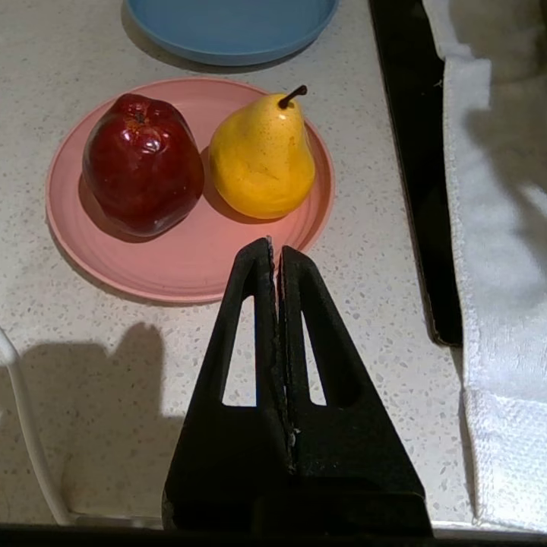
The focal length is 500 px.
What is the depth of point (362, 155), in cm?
38.1
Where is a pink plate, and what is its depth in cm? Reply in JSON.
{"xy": [190, 267], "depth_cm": 31.7}
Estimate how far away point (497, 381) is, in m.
0.286
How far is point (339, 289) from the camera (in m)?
0.322
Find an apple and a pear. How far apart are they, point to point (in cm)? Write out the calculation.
Apple: at (142, 173), depth ≈ 27.2 cm
Pear: at (260, 155), depth ≈ 28.6 cm
Offset across the image ≈ 6.8 cm
Depth offset = 28.6 - 27.2 = 1.4 cm
Straight-line distance = √(offset across the image² + depth offset²) = √(6.8² + 1.4²) = 6.9 cm
